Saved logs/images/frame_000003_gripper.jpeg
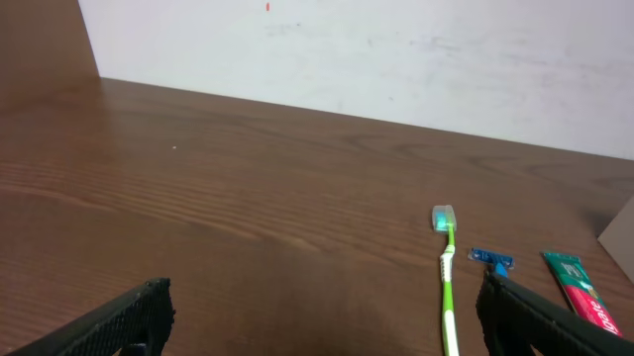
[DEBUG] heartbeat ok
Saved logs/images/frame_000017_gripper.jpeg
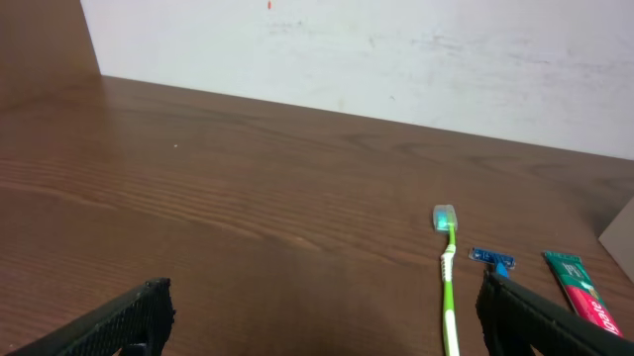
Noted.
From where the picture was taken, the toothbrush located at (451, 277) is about 12.0 inches away.
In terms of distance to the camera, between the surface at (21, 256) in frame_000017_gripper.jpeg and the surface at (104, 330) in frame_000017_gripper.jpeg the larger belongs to the surface at (21, 256) in frame_000017_gripper.jpeg.
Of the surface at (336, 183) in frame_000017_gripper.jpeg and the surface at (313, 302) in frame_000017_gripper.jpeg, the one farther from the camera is the surface at (336, 183) in frame_000017_gripper.jpeg.
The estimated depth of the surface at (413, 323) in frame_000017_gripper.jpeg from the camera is 10.3 inches.
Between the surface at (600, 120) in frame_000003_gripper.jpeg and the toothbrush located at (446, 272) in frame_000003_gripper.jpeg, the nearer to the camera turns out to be the toothbrush located at (446, 272) in frame_000003_gripper.jpeg.
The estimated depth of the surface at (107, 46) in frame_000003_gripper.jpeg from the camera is 24.6 inches.
